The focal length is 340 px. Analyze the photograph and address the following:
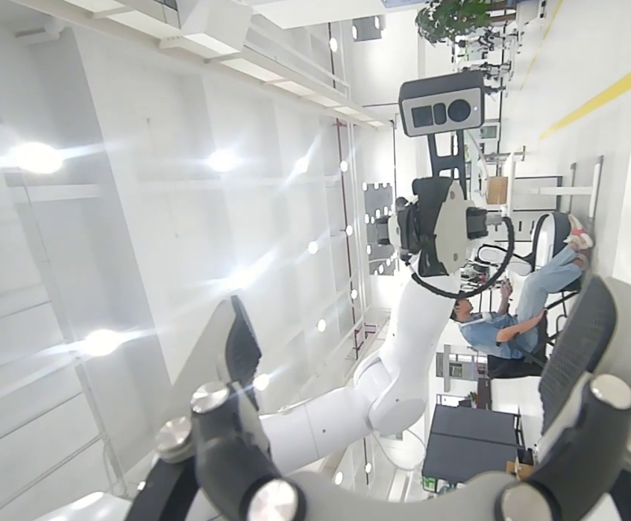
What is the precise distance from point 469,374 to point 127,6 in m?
6.624

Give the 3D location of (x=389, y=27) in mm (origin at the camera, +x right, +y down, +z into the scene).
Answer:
(1488, -4498, 6447)

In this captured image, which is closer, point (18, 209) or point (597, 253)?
point (597, 253)

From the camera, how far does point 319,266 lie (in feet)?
22.601

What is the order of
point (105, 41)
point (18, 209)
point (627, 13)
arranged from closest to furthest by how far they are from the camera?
1. point (627, 13)
2. point (18, 209)
3. point (105, 41)

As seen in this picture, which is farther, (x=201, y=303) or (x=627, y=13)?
(x=201, y=303)

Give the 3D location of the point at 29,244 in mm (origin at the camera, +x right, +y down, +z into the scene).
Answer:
(-2733, -136, 4237)

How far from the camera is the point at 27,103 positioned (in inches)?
167.52

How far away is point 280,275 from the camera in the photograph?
6177 millimetres

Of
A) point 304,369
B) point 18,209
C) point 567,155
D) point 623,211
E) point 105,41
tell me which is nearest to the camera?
point 623,211

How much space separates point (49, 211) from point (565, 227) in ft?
16.509

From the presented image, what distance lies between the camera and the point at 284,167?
633.9 cm

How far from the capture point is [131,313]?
15.417ft

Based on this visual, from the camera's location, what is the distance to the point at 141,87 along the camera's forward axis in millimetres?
4906

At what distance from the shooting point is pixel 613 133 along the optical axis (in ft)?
5.973

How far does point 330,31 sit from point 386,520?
27.111 ft

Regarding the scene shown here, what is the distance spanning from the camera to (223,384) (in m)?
0.093

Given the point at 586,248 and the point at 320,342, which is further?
the point at 320,342

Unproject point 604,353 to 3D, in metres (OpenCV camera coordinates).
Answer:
(0.065, 0.021, 0.060)

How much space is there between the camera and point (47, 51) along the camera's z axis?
14.333 feet

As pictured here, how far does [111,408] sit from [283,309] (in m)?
2.563

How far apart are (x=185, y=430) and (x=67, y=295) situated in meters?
4.974

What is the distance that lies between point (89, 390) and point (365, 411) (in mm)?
4835
